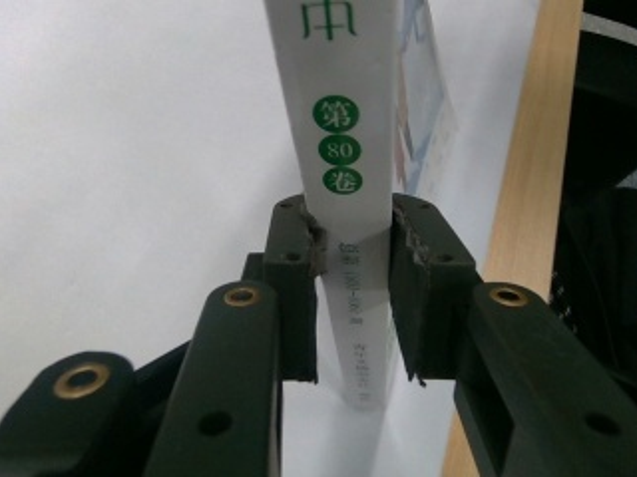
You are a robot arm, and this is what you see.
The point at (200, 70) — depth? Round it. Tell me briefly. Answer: The point at (200, 70) has a depth from the camera of 28 centimetres.
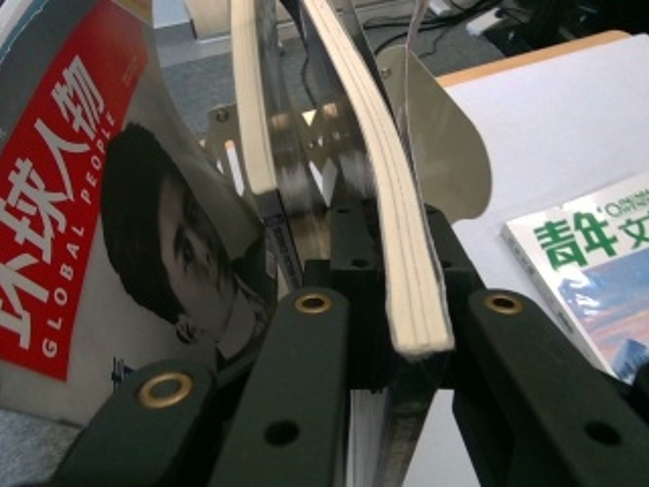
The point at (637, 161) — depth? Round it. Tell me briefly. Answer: The point at (637, 161) has a depth from the camera of 49 centimetres.
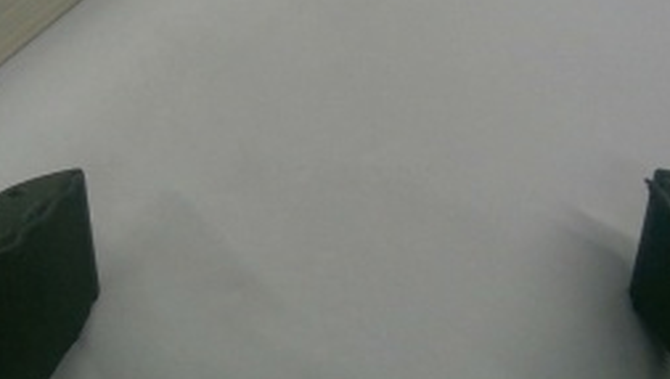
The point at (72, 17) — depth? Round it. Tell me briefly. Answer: The point at (72, 17) has a depth from the camera of 12 centimetres.
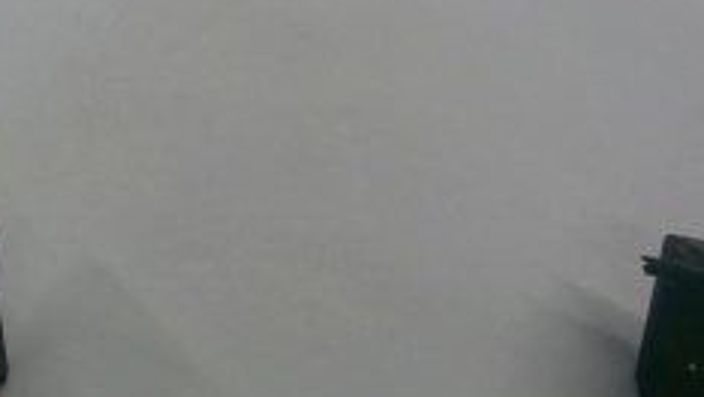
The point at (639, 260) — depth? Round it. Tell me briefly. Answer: The point at (639, 260) has a depth from the camera of 11 centimetres.
